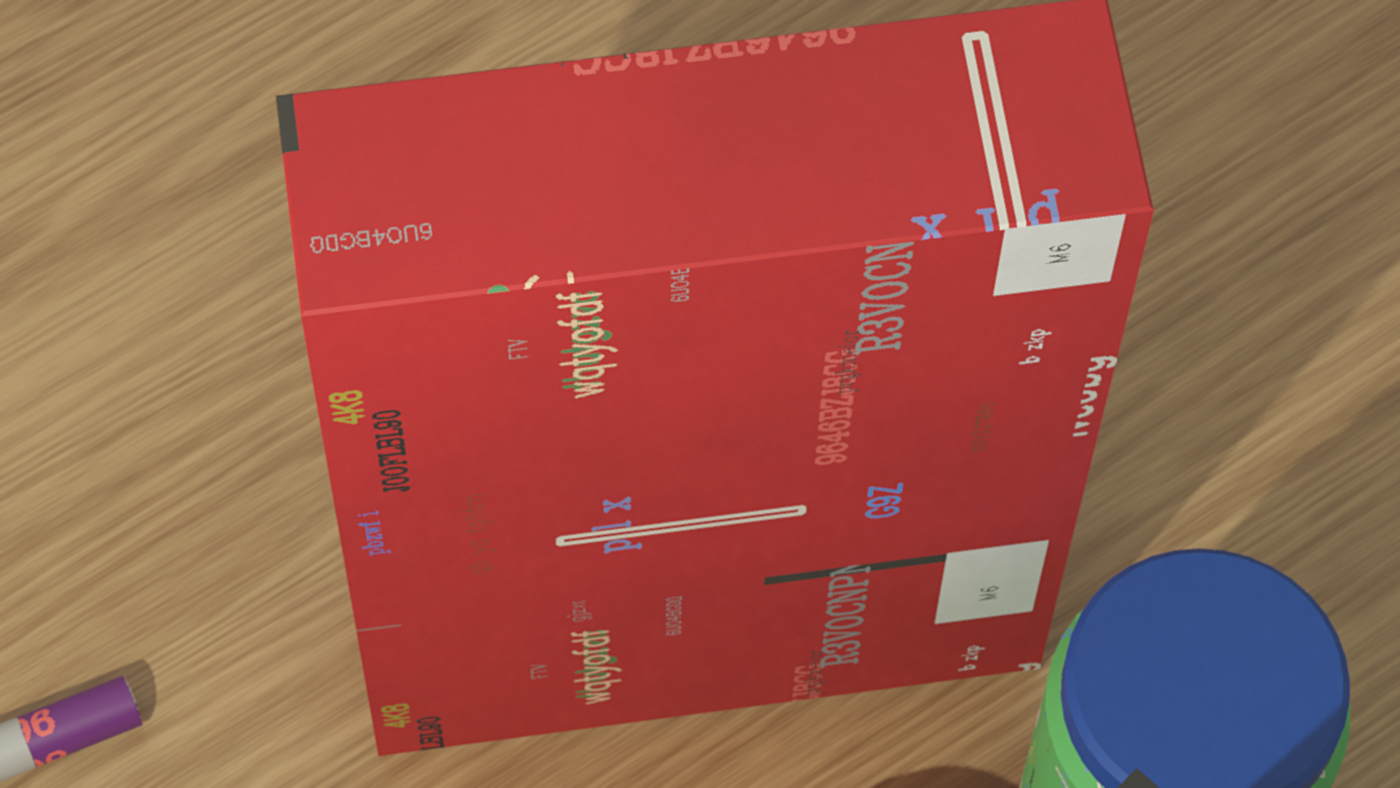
quick check: the spot at pixel (422, 689) or the box at (714, 363) closer to cam? Reply in plain English.
Answer:
Looking at the spot at pixel (422, 689) and the box at (714, 363), the camera sits closer to the box at (714, 363).
Between the spot at pixel (694, 271) and the spot at pixel (1051, 564), what's closest to the camera? Reply in plain English.
Answer:
Of the spot at pixel (694, 271) and the spot at pixel (1051, 564), the lower depth value goes to the spot at pixel (694, 271).
Please give distance of the box at (714, 363) from the spot at pixel (694, 271). Reply in plain English.
Answer:
A straight line from the box at (714, 363) to the spot at pixel (694, 271) would be 4.6 centimetres long.
Distance of the spot at pixel (735, 693) from the lens? Reply in plain English.
Answer:
Looking through the camera, the spot at pixel (735, 693) is about 104.7 centimetres away.
What's the camera's distance to the spot at pixel (1098, 701)? Reply in plain English.
Answer:
The camera sees the spot at pixel (1098, 701) at a depth of 95.0 centimetres.
please estimate depth for the spot at pixel (1158, 611)
Reply in plain English.
Answer:
The photo places the spot at pixel (1158, 611) at a depth of 96.0 centimetres.
what depth is the spot at pixel (314, 486) at
Reply in plain English.
Answer:
The estimated depth of the spot at pixel (314, 486) from the camera is 108.5 centimetres.
